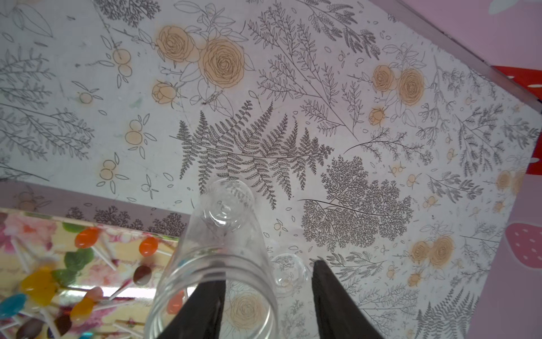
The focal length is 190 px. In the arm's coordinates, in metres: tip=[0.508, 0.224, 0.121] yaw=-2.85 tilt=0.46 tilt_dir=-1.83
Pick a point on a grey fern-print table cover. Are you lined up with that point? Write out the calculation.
Grey fern-print table cover: at (300, 98)
Going straight down, the gripper lands at: (243, 212)
Error right in the image ≈ 0.057 m
Error up in the image ≈ 0.108 m
Image right, in the arm's axes = (cos(yaw), sin(yaw)) = (cos(-2.85), sin(-2.85)) = (-0.958, -0.287)
Image up, in the arm's axes = (-sin(yaw), cos(yaw)) = (0.287, -0.958)
Move = error right × image right + error up × image up = 0.057 × (-0.958, -0.287) + 0.108 × (0.287, -0.958) = (-0.024, -0.120) m
Goal = tip + move = (0.508, 0.224) + (-0.024, -0.120) = (0.484, 0.104) m
Distance to move = √((-0.024)² + (-0.120)²) = 0.122 m
Lined up (within 0.02 m)? 0.122 ≥ 0.02, so no
